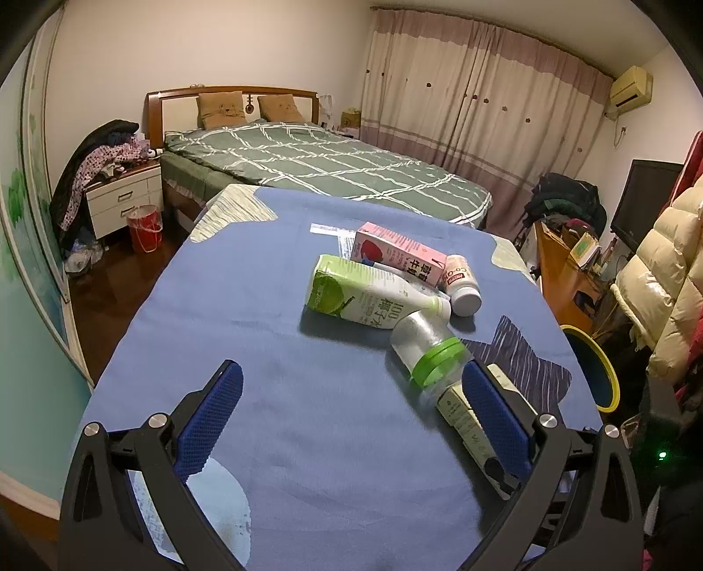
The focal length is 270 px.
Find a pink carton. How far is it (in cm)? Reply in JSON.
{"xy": [377, 242], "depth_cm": 35.1}
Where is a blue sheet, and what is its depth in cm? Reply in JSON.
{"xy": [350, 476], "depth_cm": 17.0}
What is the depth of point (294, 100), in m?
2.354
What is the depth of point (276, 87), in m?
2.130
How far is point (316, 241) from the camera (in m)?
0.410
